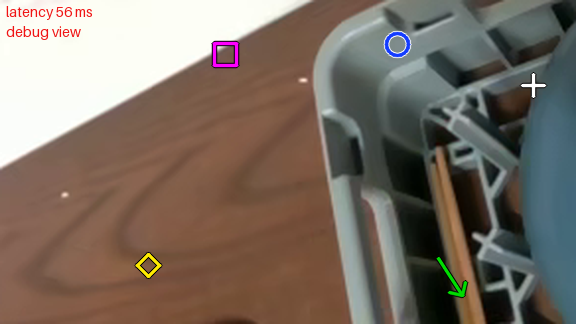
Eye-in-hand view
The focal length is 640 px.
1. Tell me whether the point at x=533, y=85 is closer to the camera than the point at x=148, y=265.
Yes.
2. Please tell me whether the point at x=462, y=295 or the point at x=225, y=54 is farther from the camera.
point at x=225, y=54
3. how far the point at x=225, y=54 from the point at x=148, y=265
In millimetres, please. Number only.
156
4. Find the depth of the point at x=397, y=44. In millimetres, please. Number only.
291
